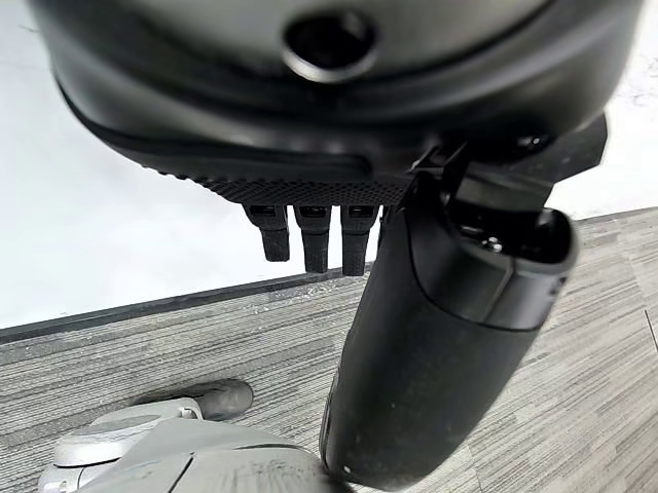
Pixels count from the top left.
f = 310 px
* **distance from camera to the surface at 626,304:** 116cm.
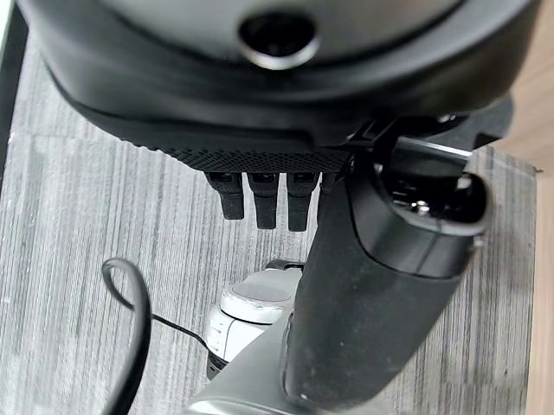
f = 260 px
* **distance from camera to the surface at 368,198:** 5cm.
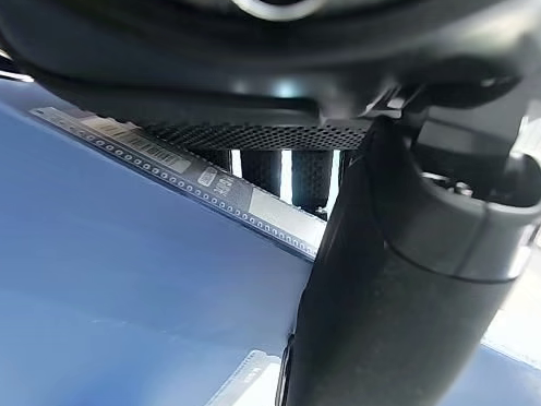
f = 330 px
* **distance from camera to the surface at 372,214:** 6cm.
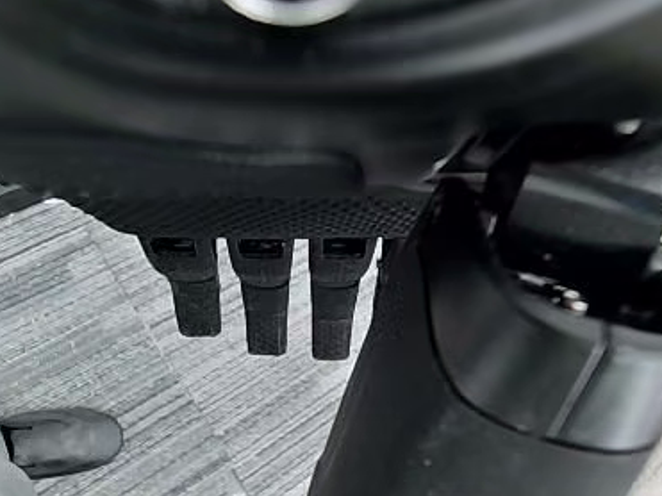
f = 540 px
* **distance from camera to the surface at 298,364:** 64cm.
